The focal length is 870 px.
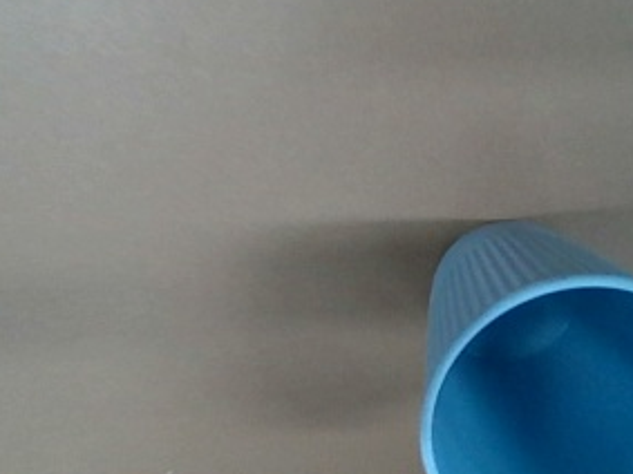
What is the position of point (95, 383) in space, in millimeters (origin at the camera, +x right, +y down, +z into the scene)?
(-85, 56, 339)

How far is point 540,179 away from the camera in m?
0.315

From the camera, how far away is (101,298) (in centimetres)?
33.0

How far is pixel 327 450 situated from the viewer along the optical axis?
1.134ft

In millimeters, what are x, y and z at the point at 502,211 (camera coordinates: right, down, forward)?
(69, -10, 318)

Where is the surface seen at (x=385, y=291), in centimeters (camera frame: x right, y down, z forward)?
(2.7, 2.1, 32.7)

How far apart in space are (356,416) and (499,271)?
0.395 feet

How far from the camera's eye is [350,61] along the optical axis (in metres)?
0.305

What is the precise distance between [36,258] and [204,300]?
0.208 feet

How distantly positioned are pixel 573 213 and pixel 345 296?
3.57 inches

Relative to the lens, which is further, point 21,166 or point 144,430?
point 144,430

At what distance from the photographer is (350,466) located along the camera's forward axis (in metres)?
0.347

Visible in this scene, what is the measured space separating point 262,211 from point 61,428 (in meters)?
0.119

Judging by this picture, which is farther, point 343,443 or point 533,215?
point 343,443

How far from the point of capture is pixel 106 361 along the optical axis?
337 millimetres

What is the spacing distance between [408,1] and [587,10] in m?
0.063

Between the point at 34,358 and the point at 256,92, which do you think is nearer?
the point at 256,92

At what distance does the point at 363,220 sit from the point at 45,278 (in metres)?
0.120

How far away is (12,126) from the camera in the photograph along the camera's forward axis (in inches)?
12.33

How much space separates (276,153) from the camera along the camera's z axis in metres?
0.314

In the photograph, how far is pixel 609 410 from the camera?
0.915ft
